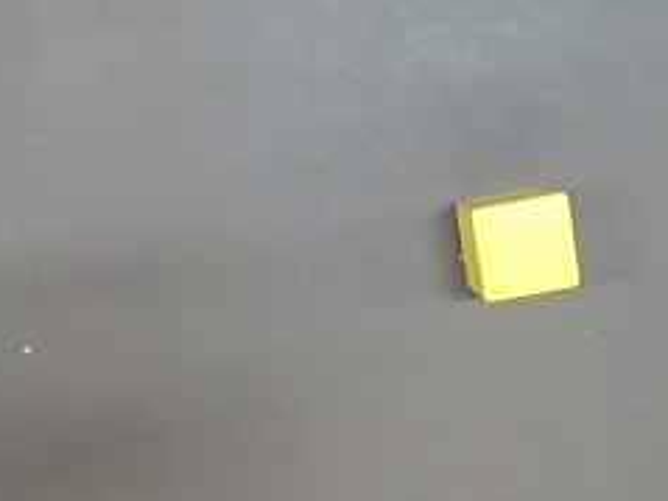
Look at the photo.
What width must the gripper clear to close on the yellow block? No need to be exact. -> 6 cm
